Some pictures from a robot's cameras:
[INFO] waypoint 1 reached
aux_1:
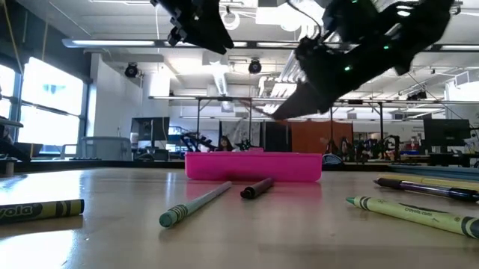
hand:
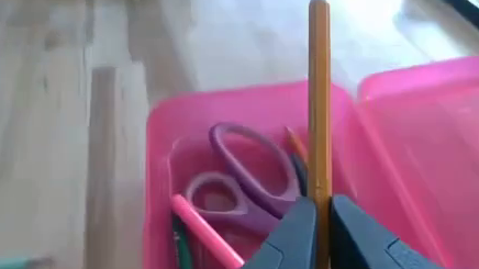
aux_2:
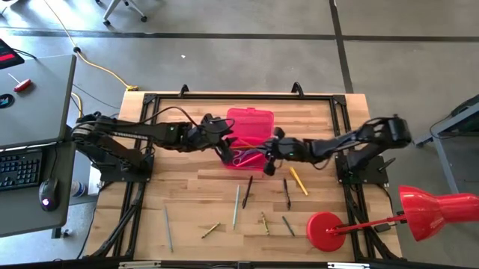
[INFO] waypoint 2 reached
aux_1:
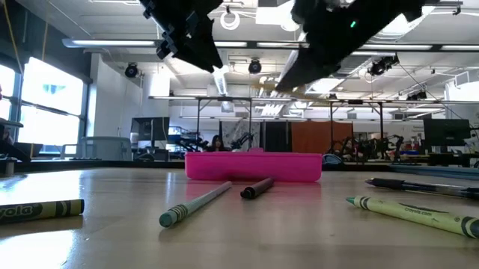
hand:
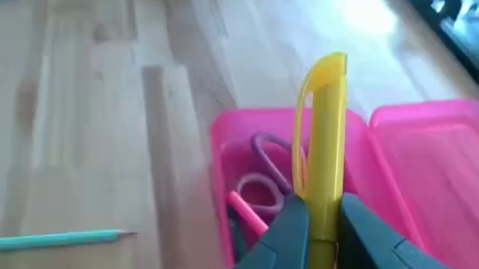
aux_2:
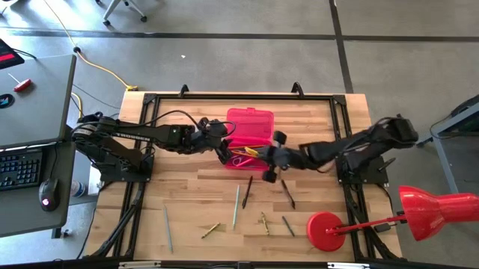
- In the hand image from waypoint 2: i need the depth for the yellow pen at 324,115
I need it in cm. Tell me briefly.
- That's 9.8 cm.
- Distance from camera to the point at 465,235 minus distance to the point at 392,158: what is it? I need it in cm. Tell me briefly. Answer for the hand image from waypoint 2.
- Around -4.8 cm, I think.
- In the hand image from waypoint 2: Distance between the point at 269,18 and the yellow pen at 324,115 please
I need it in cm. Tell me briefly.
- The distance is about 39.6 cm.
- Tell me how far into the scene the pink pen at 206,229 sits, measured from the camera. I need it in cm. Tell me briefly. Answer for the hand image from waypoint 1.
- 20.6 cm or so.
